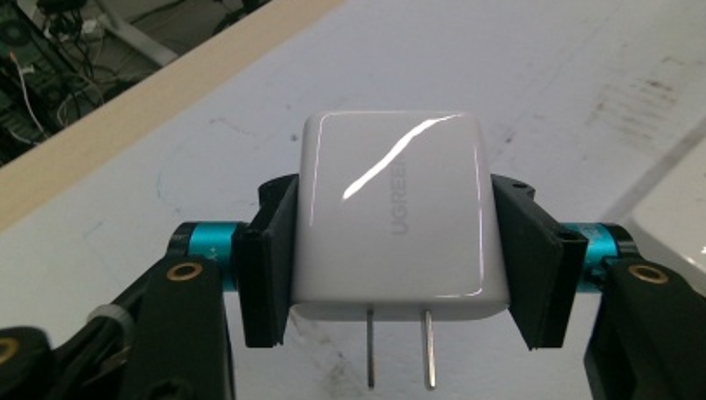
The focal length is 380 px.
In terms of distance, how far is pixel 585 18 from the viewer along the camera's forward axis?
0.318m

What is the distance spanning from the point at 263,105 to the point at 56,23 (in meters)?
1.742

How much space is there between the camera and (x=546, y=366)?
0.597ft

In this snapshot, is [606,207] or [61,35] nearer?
[606,207]

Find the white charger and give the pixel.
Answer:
(393, 214)

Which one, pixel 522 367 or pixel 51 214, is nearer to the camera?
pixel 522 367

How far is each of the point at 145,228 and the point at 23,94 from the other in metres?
1.466

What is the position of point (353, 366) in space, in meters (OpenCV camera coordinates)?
(0.000, 0.084, 0.190)

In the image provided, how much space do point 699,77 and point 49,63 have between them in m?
1.721

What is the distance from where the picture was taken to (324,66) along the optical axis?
313mm

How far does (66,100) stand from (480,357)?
1.577 meters

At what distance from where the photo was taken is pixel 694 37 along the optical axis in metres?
0.294

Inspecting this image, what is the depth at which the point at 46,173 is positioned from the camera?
28.5 cm

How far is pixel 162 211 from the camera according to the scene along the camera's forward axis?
0.821ft

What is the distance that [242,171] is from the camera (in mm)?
263

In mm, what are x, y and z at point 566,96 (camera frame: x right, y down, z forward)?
(156, -76, 273)

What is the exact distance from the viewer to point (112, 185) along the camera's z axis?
0.266 m

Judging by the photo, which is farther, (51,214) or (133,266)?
(51,214)
